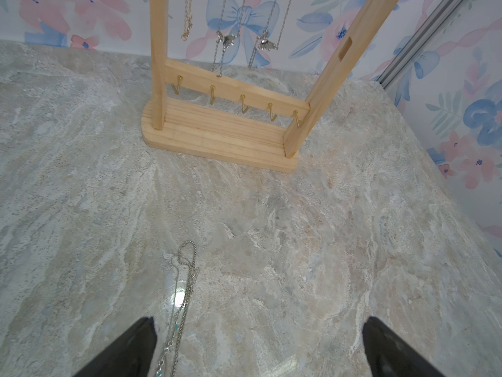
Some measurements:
Is the wooden jewelry stand at pixel (186, 127) beyond where the jaws end up after a 0.6 m advance along their pointing direction?
a: Yes b: No

b

Q: in the gripper's frame, how should the end effector translate to align with the wooden jewelry stand at pixel (186, 127)?
a: left: 0.110 m and up: 0.029 m b: right: 0.110 m and down: 0.029 m c: left: 0.110 m and down: 0.029 m d: right: 0.110 m and up: 0.029 m

a

